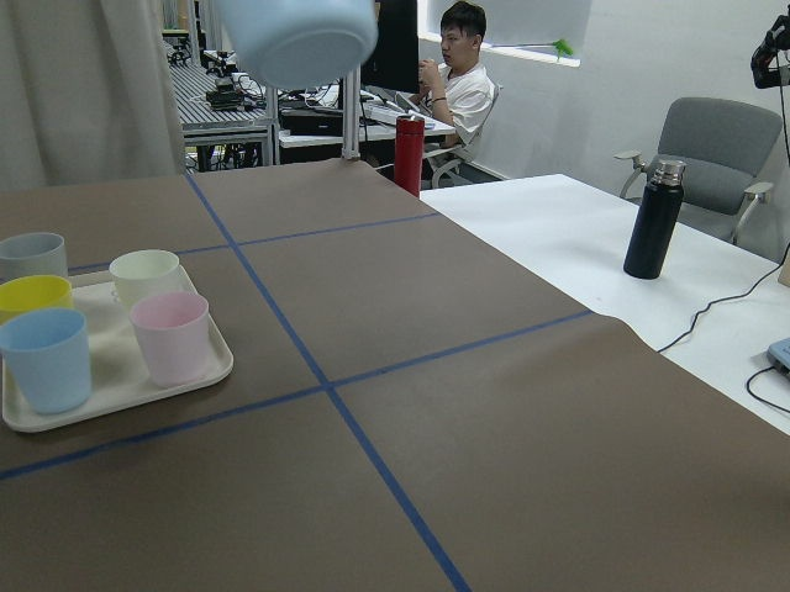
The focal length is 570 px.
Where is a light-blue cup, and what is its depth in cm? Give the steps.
Position in the image: (45, 350)
Edge pixels: (40, 310), (51, 413)
Size in pixels = sqrt((51 - 40)^2 + (413 - 310)^2) = 104 px
Real size ≈ 10.2 cm
Distance from the camera = focal length * real size / size in pixels = 570 * 10.2 / 104 = 55.9 cm
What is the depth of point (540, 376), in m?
0.656
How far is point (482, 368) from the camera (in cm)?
66.5
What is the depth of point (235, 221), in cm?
101.4
